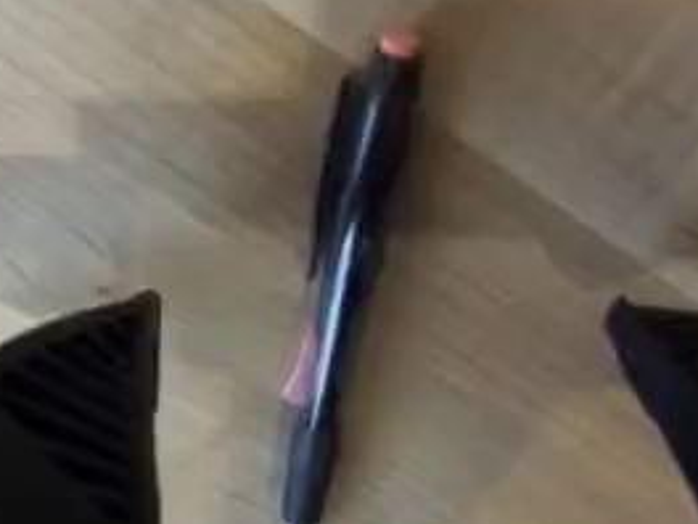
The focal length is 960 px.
I'd like the distance from the camera to the spot at x=466, y=300. (Unit: cm) A rough figure will do. Answer in a sentence. From the look of it, the spot at x=466, y=300 is 23 cm from the camera.
Which one is less deep in the scene, the pen @ x=345, y=289 or the spot at x=387, y=490? Answer in a sentence. For the pen @ x=345, y=289 versus the spot at x=387, y=490, closer to the camera is the pen @ x=345, y=289.
Which sits further from the lens, the spot at x=263, y=453 or the spot at x=178, y=234? Answer in a sentence. Ranking the spot at x=178, y=234 and the spot at x=263, y=453 by depth, the farther comes out as the spot at x=263, y=453.
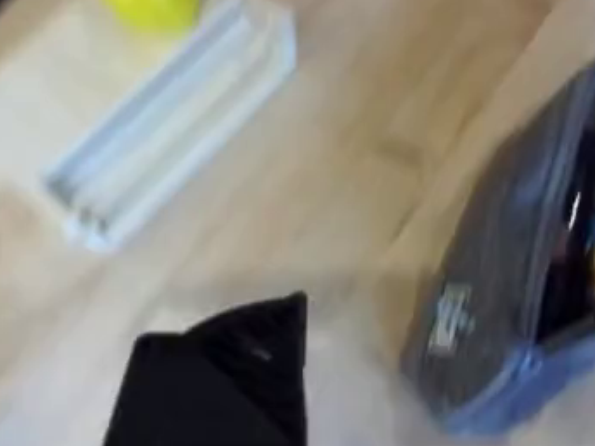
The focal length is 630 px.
I'd like the distance from the camera to the open bag @ x=490, y=272. (Unit: cm) A rough figure will do. Answer in a sentence. From the look of it, the open bag @ x=490, y=272 is 33 cm from the camera.
Which one is less deep in the scene, the spot at x=467, y=201 or the spot at x=249, y=445? Answer in a sentence. For the spot at x=467, y=201 versus the spot at x=249, y=445, closer to the camera is the spot at x=249, y=445.
Which sits further from the lens, the spot at x=142, y=433 or the spot at x=134, y=142? Answer in a sentence. Ranking the spot at x=134, y=142 and the spot at x=142, y=433 by depth, the farther comes out as the spot at x=134, y=142.
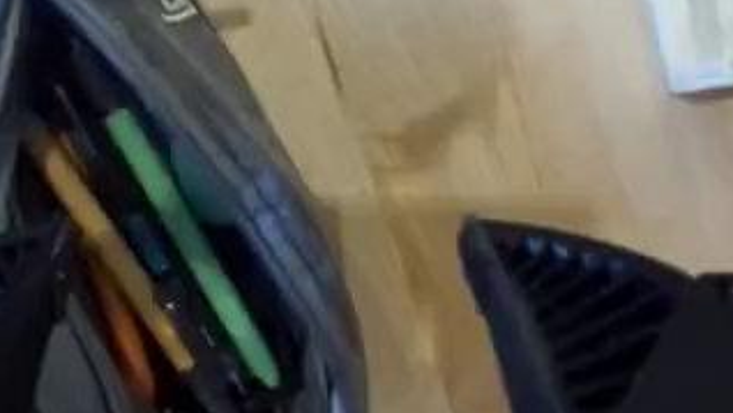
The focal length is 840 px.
I'd like the distance from the camera to the bag @ x=93, y=141. (Unit: cm) A rough figure will do. Answer in a sentence. From the look of it, the bag @ x=93, y=141 is 28 cm from the camera.
Which one is less deep in the scene, the spot at x=282, y=241 or the spot at x=446, y=164? Answer in a sentence. For the spot at x=282, y=241 versus the spot at x=446, y=164, closer to the camera is the spot at x=282, y=241.
Which sits further from the lens, the spot at x=192, y=257 or the spot at x=307, y=324? Answer in a sentence. Ranking the spot at x=307, y=324 and the spot at x=192, y=257 by depth, the farther comes out as the spot at x=192, y=257.
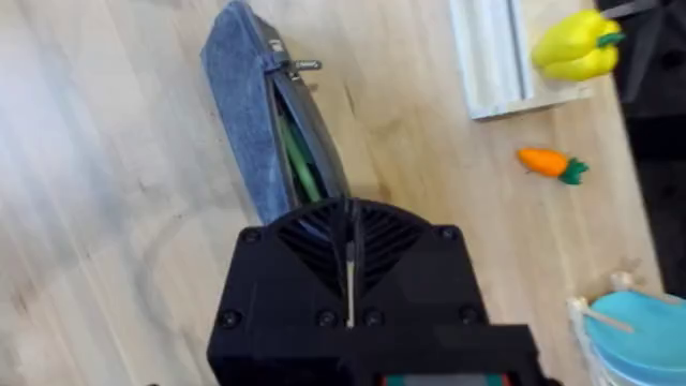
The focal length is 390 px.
I'd like the distance from the camera to the bag @ x=241, y=119. (Unit: cm) A rough figure will do. Answer in a sentence. From the look of it, the bag @ x=241, y=119 is 31 cm from the camera.
Which one is less deep in the scene, the spot at x=89, y=150 or the blue bowl @ x=632, y=323? Answer in a sentence. For the spot at x=89, y=150 versus the blue bowl @ x=632, y=323, closer to the camera is the spot at x=89, y=150.
